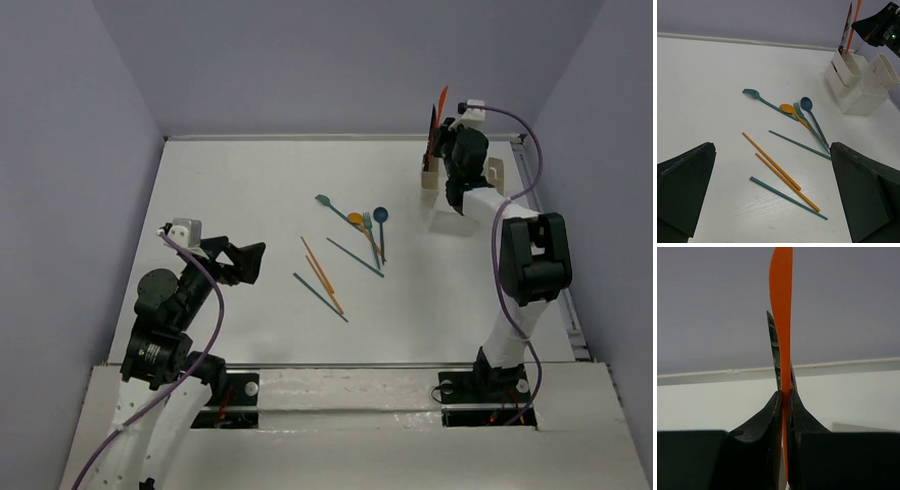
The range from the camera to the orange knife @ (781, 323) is 12.9 centimeters.
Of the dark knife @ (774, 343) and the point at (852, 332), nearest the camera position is the dark knife @ (774, 343).
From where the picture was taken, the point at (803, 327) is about 35.6 centimeters away.
